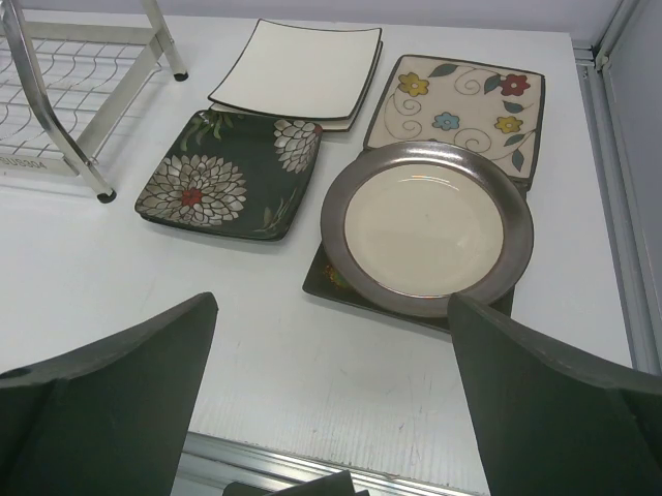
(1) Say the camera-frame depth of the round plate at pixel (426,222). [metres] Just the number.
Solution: 0.454
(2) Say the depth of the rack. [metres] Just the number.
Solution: 0.699
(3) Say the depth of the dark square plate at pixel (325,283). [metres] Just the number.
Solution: 0.426
